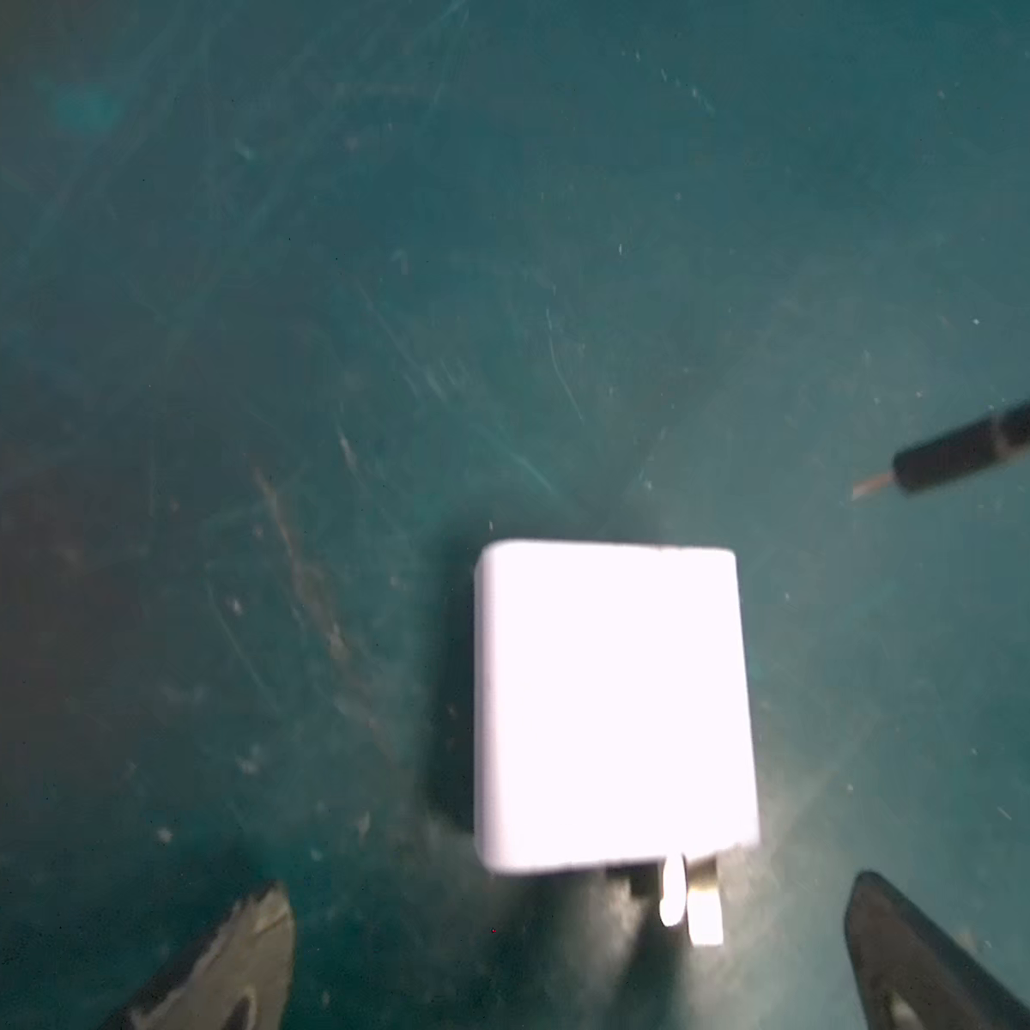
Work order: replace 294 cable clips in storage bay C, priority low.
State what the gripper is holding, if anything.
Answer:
The gripper isn't holding anything; its jaws are open and empty.
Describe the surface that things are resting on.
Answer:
A scratched, dark teal-green surface
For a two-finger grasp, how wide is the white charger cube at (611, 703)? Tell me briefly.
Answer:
Somewhere near 4.8 cm.
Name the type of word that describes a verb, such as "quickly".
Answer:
A word like that is called an adverb.
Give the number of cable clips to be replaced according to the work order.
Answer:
The work order calls for 294 cable clips to be replaced.
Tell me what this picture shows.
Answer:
A white plug-in charger lies on a scuffed teal surface between the open jaws of a gripper, with the tip of a dark, thin object poking in from the right.
